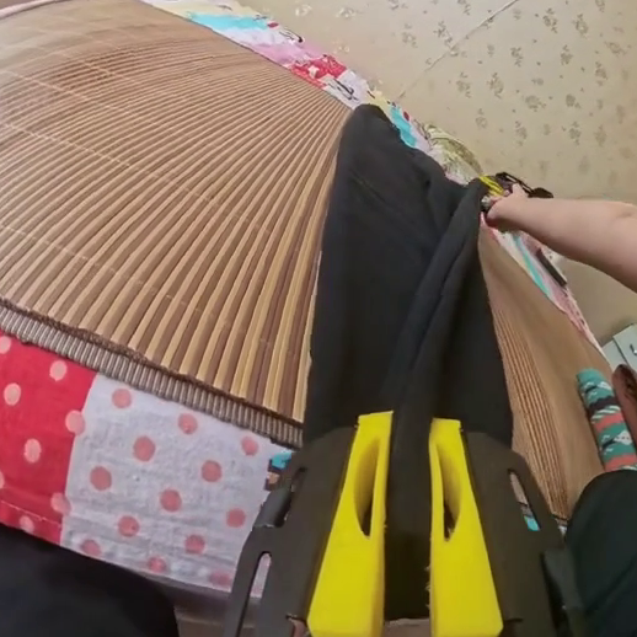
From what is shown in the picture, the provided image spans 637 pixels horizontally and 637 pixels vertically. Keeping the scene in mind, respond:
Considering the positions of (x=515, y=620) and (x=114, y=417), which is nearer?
(x=515, y=620)

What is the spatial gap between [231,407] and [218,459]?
0.025 meters

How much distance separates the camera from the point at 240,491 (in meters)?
0.144

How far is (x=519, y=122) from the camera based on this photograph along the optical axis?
1333 millimetres

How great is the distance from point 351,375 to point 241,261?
0.345 feet

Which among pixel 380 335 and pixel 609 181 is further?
pixel 609 181

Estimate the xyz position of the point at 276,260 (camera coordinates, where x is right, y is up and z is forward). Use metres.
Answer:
(-0.031, 0.042, 0.258)

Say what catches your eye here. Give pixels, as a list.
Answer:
- bed (126, 192)

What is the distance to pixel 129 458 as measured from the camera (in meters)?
0.128

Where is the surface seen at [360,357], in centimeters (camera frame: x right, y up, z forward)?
(2.7, -2.4, 22.2)

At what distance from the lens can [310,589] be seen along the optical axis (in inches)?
2.25

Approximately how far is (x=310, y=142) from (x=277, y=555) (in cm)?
51.4

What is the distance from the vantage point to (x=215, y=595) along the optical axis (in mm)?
130

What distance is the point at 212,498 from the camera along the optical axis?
0.137 meters

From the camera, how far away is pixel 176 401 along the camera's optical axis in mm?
150

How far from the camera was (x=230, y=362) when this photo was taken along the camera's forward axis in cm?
17.9

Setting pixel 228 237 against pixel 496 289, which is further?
pixel 496 289

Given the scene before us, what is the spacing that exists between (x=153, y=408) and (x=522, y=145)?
1.805 meters
